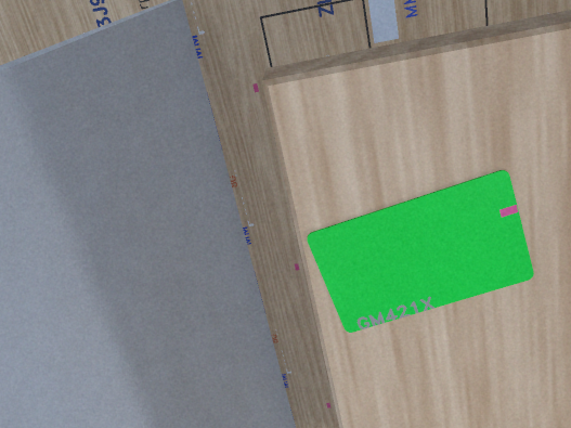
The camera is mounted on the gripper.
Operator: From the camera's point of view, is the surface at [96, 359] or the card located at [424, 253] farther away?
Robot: surface at [96, 359]
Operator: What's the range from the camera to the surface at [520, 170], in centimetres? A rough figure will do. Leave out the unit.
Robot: 22
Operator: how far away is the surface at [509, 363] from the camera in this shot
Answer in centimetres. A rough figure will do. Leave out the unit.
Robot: 26
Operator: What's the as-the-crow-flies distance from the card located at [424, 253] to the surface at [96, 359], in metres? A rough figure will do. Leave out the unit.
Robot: 0.26
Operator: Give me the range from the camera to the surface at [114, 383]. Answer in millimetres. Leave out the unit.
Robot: 421
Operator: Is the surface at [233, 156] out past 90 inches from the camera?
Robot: no
